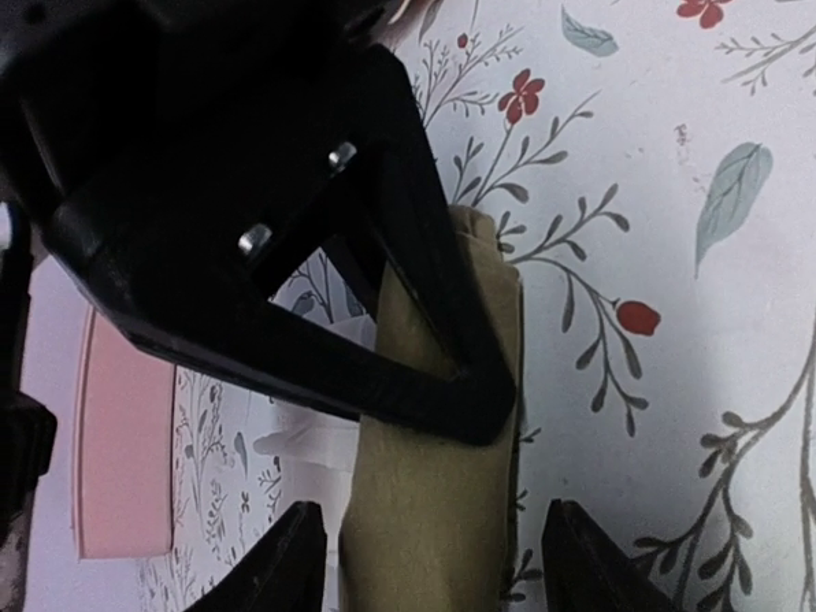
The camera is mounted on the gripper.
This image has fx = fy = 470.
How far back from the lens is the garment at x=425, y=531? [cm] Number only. 8.4
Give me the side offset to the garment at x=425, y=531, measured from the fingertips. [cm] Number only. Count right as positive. -0.2
